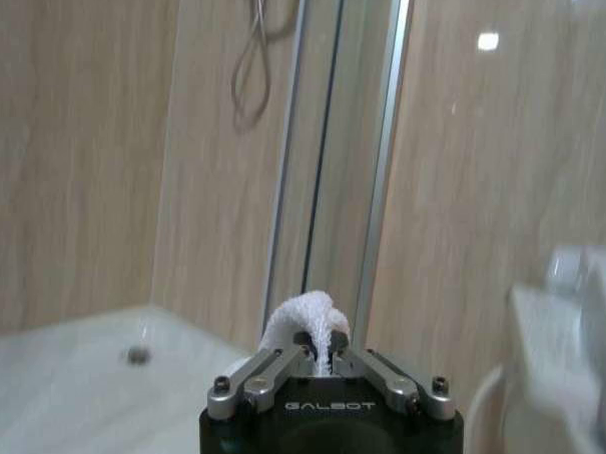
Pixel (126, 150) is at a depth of 1.103 m.
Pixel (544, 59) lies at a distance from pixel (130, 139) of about 1.195 m.
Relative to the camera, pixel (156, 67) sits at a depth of 1.166 m.
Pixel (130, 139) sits 1.109 m from the camera.
